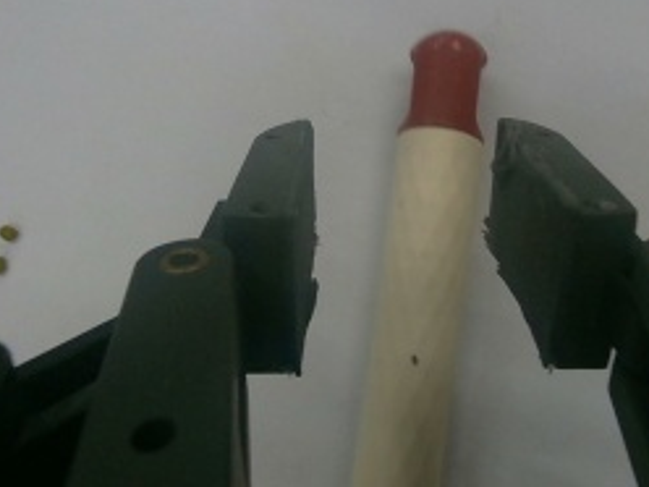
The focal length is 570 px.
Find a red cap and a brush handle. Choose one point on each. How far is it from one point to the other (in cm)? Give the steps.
Red cap: pixel (446, 82), depth: about 14.9 cm
Brush handle: pixel (425, 263), depth: about 13.7 cm
Offset in the image plane: about 4.6 cm
Depth offset = 14.9 - 13.7 = 1.2 cm
Straight-line distance = sqrt(offset in the image plane^2 + depth offset^2) = sqrt(4.6^2 + 1.2^2) = 4.8 cm
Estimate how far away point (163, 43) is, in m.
0.183
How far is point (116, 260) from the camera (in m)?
0.164
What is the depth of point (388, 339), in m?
0.135
